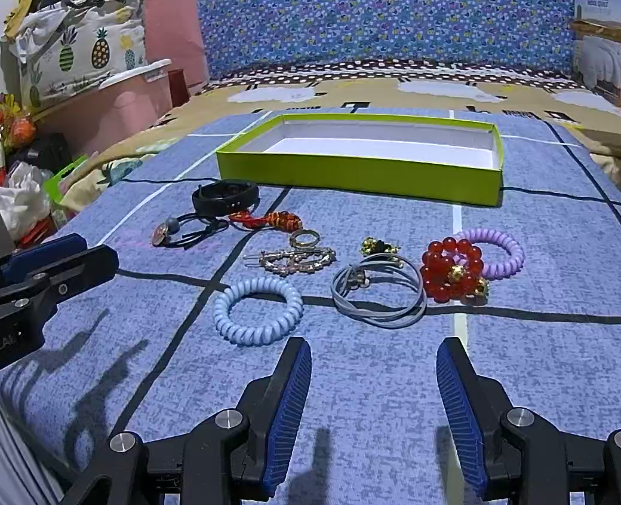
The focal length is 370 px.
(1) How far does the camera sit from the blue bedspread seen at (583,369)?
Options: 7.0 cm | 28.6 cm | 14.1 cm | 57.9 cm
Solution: 14.1 cm
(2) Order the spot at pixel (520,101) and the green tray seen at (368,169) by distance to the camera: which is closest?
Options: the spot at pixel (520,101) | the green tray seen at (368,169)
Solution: the green tray seen at (368,169)
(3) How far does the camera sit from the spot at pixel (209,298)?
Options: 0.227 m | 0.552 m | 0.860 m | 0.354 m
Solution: 0.227 m
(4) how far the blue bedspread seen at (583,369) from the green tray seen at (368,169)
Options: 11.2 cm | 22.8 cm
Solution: 22.8 cm
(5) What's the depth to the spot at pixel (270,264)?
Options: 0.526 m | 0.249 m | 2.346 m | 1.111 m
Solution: 0.249 m
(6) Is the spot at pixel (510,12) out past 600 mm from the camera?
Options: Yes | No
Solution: Yes
